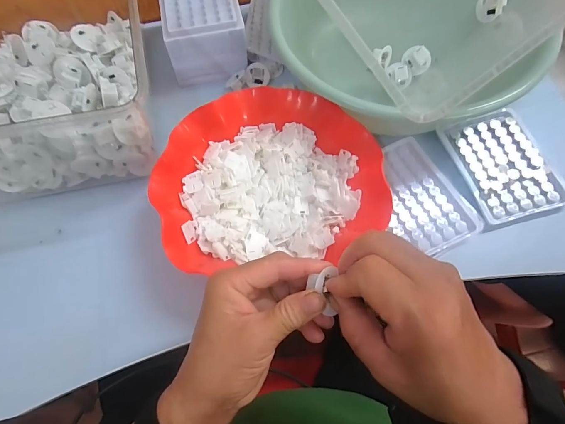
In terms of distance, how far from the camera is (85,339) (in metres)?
0.313

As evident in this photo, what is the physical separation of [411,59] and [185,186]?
12.02 inches

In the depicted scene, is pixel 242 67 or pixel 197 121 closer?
pixel 197 121

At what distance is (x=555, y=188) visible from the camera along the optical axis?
0.372 metres

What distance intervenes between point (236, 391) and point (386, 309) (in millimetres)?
105

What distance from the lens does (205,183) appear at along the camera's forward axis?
33.7 centimetres

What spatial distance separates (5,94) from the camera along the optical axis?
323 mm

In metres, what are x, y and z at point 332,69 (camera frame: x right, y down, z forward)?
(0.065, -0.188, 0.437)

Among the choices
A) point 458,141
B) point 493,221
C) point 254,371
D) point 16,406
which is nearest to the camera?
point 254,371

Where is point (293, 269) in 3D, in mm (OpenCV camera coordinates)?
(7, 40, 229)

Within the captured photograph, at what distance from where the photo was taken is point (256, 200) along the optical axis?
13.91 inches

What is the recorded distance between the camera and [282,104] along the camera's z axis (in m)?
0.363

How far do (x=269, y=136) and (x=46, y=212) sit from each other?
0.271 m

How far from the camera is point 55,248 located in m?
0.343

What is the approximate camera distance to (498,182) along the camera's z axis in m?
0.373

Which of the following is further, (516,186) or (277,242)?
(516,186)

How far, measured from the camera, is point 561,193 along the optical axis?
370mm

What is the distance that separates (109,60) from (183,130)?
0.108 m

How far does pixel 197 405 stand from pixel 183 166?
23.1cm

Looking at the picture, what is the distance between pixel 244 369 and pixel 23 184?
1.030 feet

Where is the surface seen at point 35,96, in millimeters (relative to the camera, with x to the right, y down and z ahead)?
(-249, -116, 310)

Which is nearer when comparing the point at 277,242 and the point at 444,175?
the point at 277,242

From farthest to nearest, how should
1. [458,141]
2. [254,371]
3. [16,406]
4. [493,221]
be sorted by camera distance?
[458,141] → [493,221] → [16,406] → [254,371]
